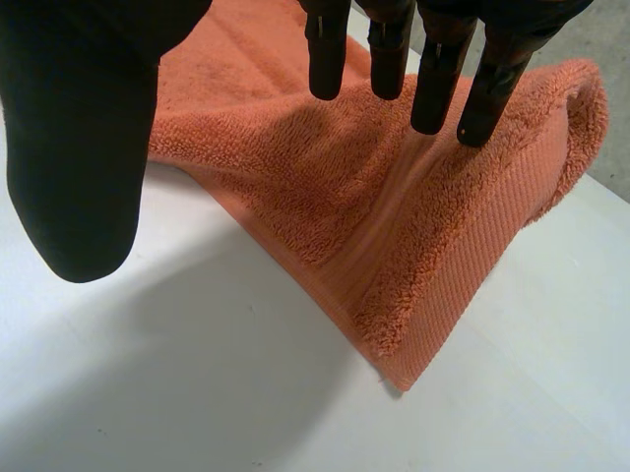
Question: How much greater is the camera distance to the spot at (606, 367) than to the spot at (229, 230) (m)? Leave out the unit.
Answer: 0.057

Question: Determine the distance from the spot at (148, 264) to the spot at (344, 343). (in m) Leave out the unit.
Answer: 0.090

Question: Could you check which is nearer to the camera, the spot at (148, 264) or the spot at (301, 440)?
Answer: spot at (301, 440)

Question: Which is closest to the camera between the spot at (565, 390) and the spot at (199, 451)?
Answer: spot at (199, 451)

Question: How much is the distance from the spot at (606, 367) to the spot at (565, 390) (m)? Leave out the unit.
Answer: 0.057

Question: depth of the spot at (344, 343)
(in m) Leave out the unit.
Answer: 0.171

